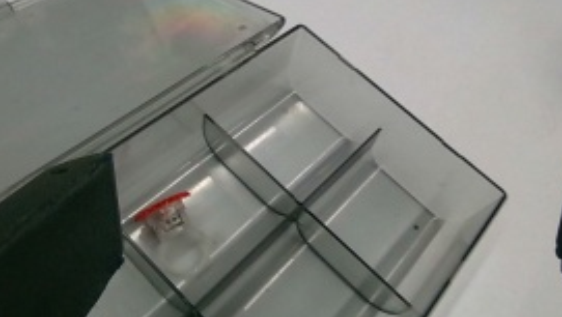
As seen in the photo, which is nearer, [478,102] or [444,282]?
[444,282]

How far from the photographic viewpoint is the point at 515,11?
329 mm

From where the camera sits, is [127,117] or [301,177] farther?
[301,177]

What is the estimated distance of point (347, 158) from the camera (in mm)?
213

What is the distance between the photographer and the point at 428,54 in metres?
0.288

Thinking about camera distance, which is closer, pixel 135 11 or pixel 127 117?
pixel 127 117

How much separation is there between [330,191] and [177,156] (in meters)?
0.076

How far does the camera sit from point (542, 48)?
0.314 m

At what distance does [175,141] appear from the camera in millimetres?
201

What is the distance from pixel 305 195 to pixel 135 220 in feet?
0.259

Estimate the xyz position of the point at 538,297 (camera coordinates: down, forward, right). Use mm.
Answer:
(68, 218, 127)

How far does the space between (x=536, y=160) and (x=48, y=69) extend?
274mm

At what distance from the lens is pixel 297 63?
0.230m

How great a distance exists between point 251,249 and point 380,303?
6.0 cm

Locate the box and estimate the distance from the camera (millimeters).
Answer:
[471, 187], 198 millimeters

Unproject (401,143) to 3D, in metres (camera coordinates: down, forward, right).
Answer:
(-0.007, 0.215, 0.058)

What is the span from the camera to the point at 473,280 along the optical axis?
216 mm

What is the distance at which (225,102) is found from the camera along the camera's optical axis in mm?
211
